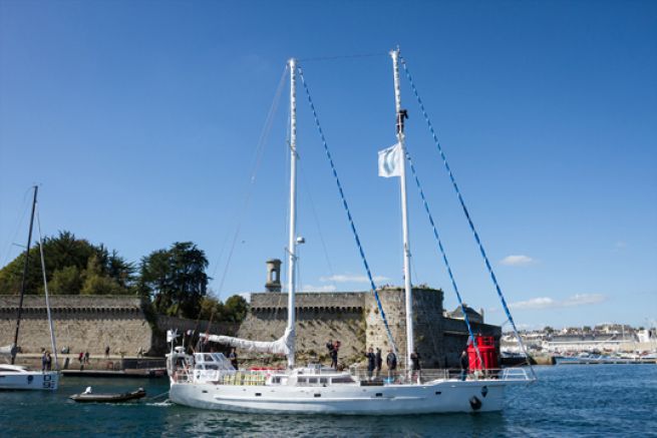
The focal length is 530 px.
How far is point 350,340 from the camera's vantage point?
141ft

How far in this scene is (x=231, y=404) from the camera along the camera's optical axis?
21.9 metres

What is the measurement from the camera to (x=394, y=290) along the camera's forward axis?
4034cm

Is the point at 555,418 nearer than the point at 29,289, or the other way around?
the point at 555,418

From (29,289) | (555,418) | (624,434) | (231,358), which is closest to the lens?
(624,434)

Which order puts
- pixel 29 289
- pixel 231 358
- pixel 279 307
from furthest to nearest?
pixel 29 289 → pixel 279 307 → pixel 231 358

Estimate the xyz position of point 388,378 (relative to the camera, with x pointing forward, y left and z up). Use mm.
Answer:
(21141, -2413, -6395)

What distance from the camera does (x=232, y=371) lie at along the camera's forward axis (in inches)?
910

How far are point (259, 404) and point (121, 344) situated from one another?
29510 mm

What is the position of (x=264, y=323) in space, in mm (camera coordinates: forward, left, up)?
(44594, 5430, -8823)

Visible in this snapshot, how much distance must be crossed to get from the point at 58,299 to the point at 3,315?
19.5 feet

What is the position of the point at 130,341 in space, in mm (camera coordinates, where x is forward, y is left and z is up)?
(46188, 17311, -10720)

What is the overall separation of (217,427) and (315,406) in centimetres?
383

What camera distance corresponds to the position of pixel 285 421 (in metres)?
19.9

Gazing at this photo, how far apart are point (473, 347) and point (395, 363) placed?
11.0 feet

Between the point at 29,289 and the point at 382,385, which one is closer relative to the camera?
the point at 382,385

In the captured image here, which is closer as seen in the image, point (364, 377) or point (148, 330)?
point (364, 377)

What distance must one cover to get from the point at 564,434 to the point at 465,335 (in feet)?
97.8

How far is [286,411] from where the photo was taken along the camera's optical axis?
20938 millimetres

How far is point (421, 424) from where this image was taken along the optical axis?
19.1m

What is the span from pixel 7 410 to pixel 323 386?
13995mm

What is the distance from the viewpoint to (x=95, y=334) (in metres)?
46.9

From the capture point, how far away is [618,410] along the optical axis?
24500 millimetres
